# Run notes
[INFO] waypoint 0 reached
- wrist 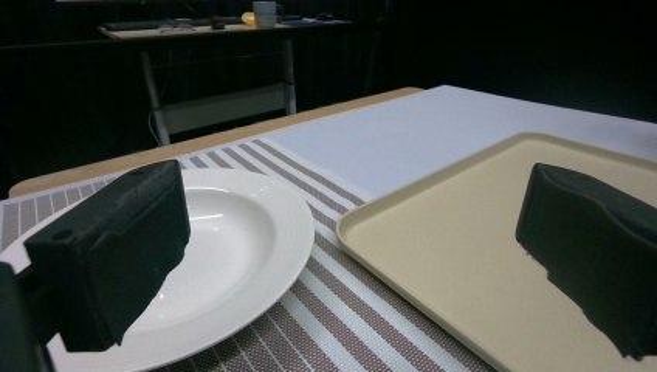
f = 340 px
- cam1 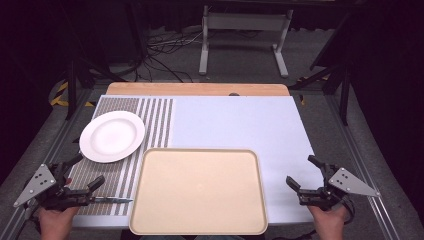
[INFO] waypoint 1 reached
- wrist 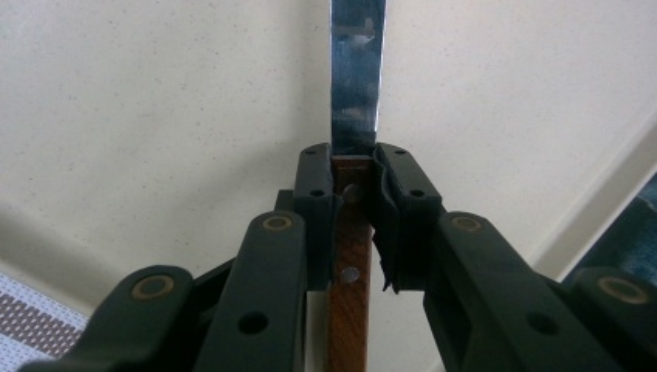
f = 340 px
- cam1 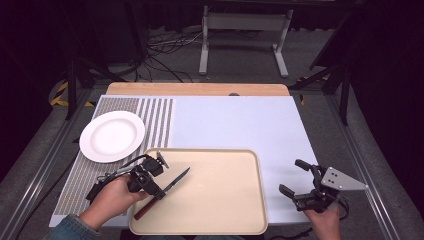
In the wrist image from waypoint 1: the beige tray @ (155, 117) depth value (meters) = 0.10
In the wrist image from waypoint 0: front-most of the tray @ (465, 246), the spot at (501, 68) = tray @ (465, 246)
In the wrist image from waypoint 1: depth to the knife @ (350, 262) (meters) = 0.10
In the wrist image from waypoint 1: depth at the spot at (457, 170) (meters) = 0.13
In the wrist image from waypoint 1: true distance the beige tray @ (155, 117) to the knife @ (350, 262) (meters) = 0.07
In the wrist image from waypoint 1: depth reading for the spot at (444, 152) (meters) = 0.13
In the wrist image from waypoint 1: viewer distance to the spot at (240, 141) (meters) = 0.11
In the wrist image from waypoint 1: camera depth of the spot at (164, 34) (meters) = 0.10
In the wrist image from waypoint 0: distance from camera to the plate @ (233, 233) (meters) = 0.29
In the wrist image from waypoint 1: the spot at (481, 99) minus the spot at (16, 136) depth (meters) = 0.04
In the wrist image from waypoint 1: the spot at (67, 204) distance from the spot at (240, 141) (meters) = 0.05
